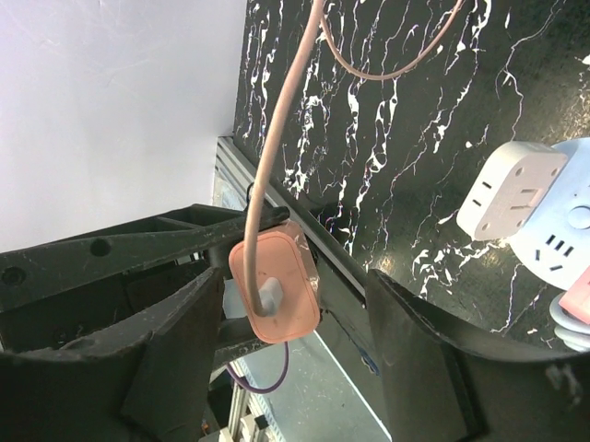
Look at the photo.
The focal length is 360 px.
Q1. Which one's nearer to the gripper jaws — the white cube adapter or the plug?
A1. plug

